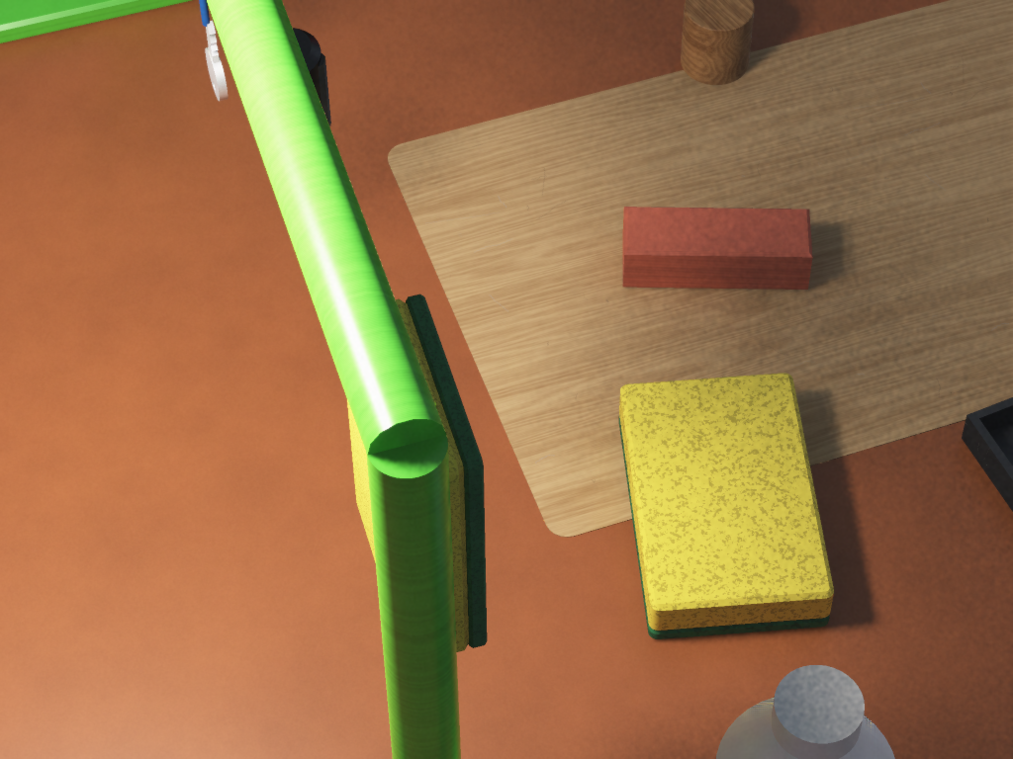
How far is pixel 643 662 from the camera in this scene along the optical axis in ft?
3.394

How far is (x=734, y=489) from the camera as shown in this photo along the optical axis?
105.5cm

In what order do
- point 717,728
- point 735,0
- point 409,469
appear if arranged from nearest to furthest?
point 409,469, point 717,728, point 735,0

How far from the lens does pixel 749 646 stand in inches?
40.89

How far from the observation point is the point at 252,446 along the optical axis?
1.101 metres

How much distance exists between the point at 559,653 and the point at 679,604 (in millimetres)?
55

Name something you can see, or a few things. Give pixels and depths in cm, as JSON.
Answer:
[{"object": "block", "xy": [716, 248], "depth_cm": 113.3}, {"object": "sponge", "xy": [723, 507], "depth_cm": 105.0}]

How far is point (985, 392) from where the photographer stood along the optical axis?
1.116 metres

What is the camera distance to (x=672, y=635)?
103.8 cm

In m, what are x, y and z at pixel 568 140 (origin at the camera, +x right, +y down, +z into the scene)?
(0.029, -0.113, 1.208)

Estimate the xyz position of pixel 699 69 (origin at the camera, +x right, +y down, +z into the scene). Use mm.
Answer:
(93, -149, 1224)

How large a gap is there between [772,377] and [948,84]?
0.221 metres

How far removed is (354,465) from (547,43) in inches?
17.26

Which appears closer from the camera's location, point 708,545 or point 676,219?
point 708,545

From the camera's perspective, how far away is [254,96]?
814 mm

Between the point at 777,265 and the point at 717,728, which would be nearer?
the point at 717,728

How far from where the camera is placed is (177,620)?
1.048 m

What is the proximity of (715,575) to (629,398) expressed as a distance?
9.5 centimetres
